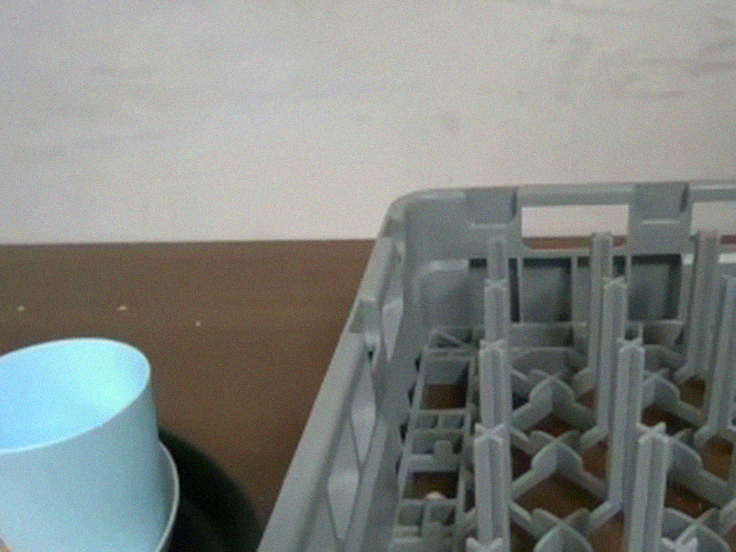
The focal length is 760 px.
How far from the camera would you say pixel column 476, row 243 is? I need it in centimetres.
I'd say 44.4 cm.
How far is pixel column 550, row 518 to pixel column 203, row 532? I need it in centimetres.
My estimate is 15.5 cm.
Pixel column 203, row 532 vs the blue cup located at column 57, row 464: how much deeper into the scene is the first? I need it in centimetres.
6.8 cm behind.
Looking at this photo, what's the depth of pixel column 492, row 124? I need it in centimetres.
58.9 cm or so.
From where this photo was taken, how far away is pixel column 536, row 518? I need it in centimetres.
Close to 30.9 cm.
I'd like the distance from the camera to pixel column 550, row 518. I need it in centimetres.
The depth is 30.6 cm.
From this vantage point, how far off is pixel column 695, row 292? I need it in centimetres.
The camera is 39.9 cm from pixel column 695, row 292.
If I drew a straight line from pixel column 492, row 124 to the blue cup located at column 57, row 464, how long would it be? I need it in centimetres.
41.7 cm or so.
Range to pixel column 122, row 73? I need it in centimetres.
Approximately 63.6 cm.
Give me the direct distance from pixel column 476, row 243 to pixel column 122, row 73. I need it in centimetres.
Somewhere around 34.9 cm.
